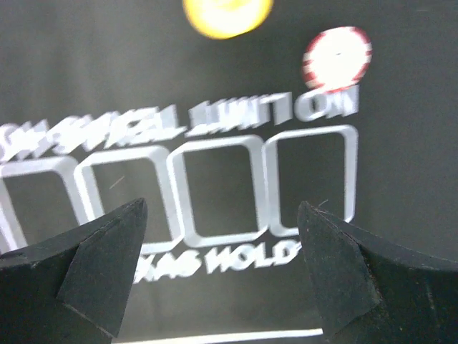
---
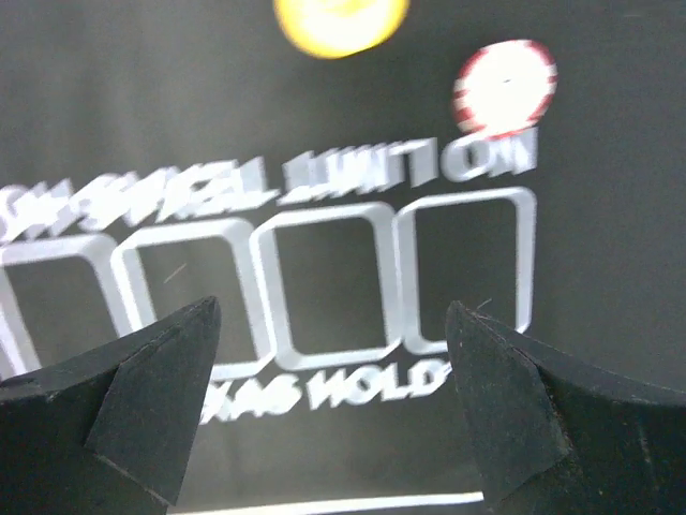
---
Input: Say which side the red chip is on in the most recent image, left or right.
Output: right
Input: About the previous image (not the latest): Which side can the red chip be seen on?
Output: right
